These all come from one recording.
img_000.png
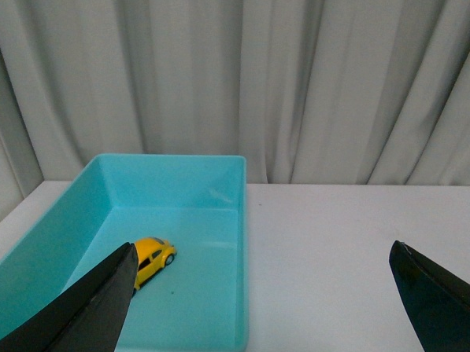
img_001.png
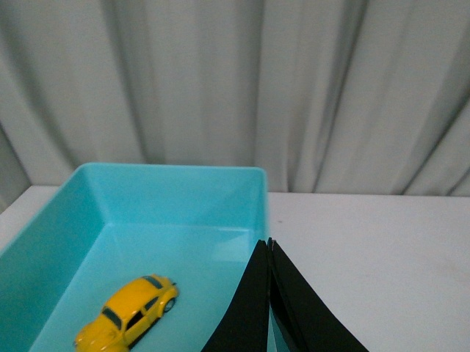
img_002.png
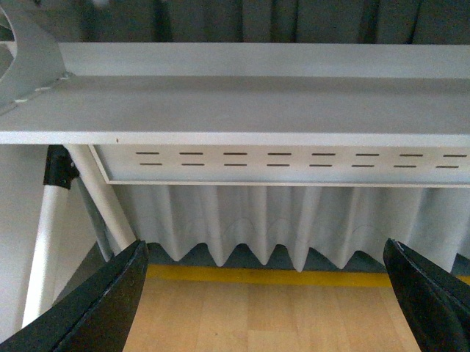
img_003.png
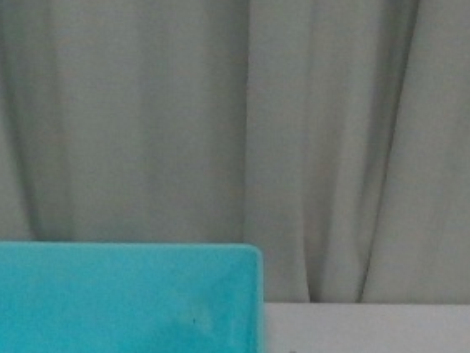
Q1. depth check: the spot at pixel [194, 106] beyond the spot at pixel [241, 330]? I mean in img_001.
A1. yes

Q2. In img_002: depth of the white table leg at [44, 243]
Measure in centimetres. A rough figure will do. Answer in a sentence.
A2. Looking through the camera, the white table leg at [44, 243] is about 50 centimetres away.

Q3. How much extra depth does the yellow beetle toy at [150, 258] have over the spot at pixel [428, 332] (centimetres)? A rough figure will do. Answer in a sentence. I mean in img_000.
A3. Subtracting the depth of the spot at pixel [428, 332] from that of the yellow beetle toy at [150, 258] gives 29 centimetres.

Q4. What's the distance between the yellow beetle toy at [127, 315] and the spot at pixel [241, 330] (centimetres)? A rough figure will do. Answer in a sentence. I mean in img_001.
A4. Measured point to point, the yellow beetle toy at [127, 315] and the spot at pixel [241, 330] are 25 centimetres apart.

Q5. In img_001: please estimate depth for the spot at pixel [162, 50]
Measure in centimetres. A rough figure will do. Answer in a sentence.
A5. The spot at pixel [162, 50] is at a depth of 35 centimetres.

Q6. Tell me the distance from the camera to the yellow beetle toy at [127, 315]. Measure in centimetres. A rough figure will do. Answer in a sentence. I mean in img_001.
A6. The yellow beetle toy at [127, 315] lies at roughly 27 centimetres from the camera.

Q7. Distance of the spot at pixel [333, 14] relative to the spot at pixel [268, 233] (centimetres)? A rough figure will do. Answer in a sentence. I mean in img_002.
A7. The spot at pixel [268, 233] and the spot at pixel [333, 14] are 51 centimetres apart.

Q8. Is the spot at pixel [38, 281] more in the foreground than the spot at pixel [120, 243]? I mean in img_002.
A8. yes

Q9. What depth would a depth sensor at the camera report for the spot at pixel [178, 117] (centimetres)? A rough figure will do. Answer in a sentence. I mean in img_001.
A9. The spot at pixel [178, 117] appears at a camera distance of 40 centimetres.

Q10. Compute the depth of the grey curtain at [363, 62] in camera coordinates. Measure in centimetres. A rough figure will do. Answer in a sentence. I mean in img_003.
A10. The camera sees the grey curtain at [363, 62] at a depth of 47 centimetres.

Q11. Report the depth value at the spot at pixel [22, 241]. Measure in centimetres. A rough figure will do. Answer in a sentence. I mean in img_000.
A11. The image puts the spot at pixel [22, 241] at a depth of 32 centimetres.

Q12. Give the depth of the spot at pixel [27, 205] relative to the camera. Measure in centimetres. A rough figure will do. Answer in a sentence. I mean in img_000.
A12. Along the camera's viewing axis, the spot at pixel [27, 205] is 54 centimetres out.

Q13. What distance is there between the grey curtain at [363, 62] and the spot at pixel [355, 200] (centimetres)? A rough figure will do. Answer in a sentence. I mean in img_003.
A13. The Euclidean distance from the grey curtain at [363, 62] to the spot at pixel [355, 200] measures 11 centimetres.

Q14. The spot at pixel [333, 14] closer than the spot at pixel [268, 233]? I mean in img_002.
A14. yes

